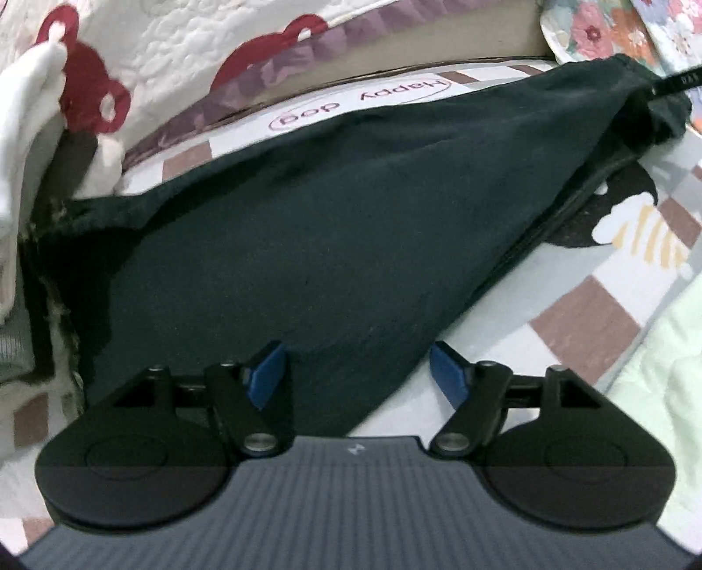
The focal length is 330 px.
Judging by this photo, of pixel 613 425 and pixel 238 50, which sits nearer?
pixel 613 425

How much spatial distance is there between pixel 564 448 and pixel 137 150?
0.549 meters

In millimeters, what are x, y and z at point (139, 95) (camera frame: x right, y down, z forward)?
(-302, -250, 340)

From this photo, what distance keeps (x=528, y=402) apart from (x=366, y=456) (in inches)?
2.56

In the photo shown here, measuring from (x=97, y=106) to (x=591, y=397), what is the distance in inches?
22.45

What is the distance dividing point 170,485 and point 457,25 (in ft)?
2.143

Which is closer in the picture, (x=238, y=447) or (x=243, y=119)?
(x=238, y=447)

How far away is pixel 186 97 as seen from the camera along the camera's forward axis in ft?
1.228

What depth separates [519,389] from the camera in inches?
3.62

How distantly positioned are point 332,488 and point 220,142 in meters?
0.462

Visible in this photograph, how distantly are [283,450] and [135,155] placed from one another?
1.664 feet

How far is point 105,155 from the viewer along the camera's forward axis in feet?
1.154

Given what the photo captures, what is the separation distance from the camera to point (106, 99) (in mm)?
317

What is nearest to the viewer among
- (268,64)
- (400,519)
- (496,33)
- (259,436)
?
(400,519)

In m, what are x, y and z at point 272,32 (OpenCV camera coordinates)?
(-0.114, -0.339, 0.361)

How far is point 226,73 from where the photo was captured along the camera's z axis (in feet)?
1.234

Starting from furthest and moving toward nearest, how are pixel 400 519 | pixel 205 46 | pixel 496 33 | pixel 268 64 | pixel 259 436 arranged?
pixel 496 33 > pixel 268 64 > pixel 205 46 > pixel 259 436 > pixel 400 519

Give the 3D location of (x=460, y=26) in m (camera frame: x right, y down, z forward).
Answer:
(0.188, -0.438, 0.438)

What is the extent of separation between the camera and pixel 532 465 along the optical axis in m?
0.050

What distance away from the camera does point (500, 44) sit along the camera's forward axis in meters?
0.492

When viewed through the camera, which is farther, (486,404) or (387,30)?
(387,30)

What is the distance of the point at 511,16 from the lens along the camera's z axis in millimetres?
446

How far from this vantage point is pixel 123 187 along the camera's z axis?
1.263 ft
